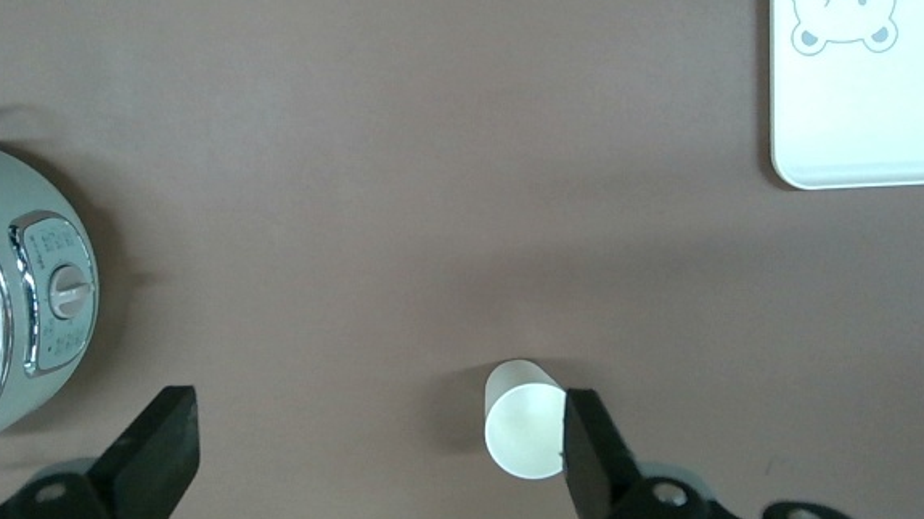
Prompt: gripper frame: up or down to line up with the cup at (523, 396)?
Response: down

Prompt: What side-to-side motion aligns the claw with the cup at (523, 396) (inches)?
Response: 4 in right

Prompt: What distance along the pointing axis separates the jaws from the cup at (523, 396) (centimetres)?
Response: 30 cm

